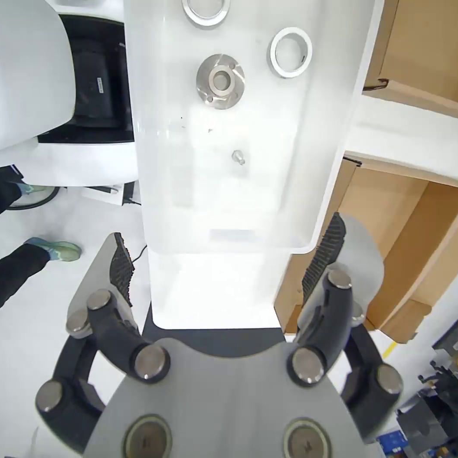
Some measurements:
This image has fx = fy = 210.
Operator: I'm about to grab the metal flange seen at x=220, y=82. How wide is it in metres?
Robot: Approx. 0.056 m
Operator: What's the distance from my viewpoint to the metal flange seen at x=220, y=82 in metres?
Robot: Approx. 0.227 m
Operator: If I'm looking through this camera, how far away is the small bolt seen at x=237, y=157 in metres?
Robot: Approx. 0.287 m
